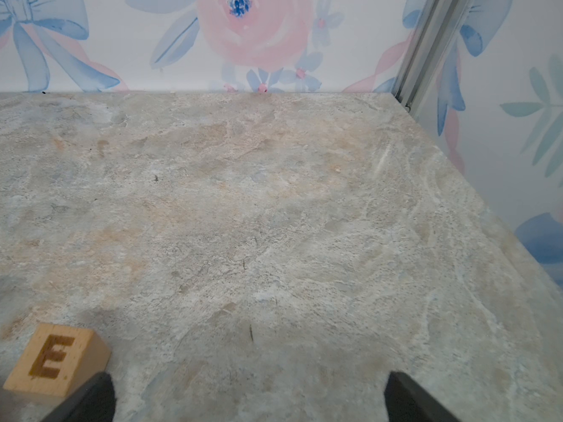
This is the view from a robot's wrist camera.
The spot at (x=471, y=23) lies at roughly 36.8 centimeters from the camera.
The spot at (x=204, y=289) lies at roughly 19.2 centimeters from the camera.
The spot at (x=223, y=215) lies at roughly 24.0 centimeters from the camera.
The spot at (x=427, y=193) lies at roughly 29.2 centimeters from the camera.
